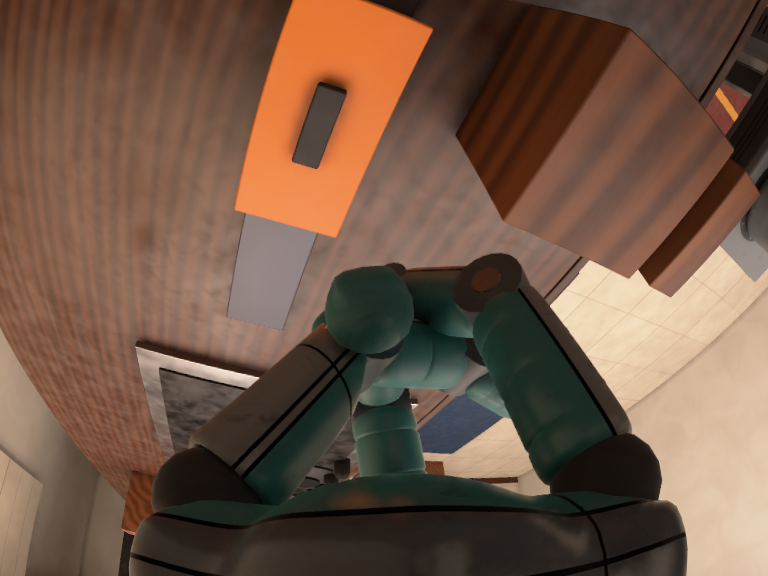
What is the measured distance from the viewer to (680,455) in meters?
2.44

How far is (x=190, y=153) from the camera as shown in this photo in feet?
1.02

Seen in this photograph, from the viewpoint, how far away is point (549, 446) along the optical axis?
5.2 cm

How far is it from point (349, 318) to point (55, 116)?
41.3 centimetres

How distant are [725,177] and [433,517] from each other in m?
0.36

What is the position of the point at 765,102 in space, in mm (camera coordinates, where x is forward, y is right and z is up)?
(291, 541, 263)

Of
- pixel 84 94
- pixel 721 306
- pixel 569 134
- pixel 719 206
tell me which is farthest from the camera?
pixel 721 306

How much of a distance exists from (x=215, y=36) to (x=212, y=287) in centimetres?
29.0

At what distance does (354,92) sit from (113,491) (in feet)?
12.57

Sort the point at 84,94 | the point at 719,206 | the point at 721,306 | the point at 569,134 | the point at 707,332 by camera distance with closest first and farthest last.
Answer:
the point at 569,134
the point at 719,206
the point at 84,94
the point at 721,306
the point at 707,332

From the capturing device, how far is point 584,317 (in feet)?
6.61

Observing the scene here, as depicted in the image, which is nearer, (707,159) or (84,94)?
(707,159)

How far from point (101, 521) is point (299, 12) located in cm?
385.7

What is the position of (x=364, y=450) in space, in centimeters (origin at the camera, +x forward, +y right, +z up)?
(10.0, -0.5, -4.6)

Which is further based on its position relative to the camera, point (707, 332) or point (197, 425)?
point (707, 332)

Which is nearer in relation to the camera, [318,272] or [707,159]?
[707,159]

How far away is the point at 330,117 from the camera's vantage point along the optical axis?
0.23 meters

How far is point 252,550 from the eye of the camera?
27mm

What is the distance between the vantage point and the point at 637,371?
2608mm

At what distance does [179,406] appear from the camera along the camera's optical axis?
0.60 meters

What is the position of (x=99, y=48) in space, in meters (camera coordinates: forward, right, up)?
(0.219, -0.252, 0.212)

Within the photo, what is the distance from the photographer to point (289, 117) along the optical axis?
0.23 m

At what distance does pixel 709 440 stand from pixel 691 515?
2.260 ft
